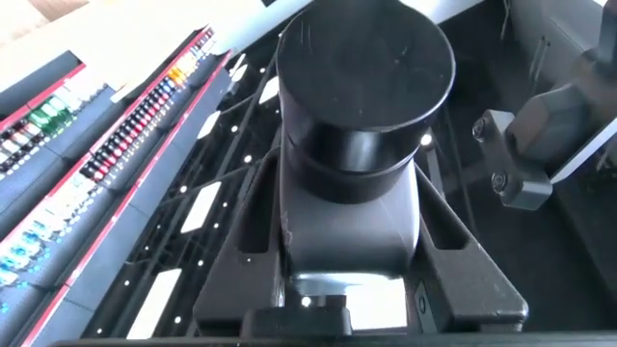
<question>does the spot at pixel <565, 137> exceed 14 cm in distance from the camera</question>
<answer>yes</answer>
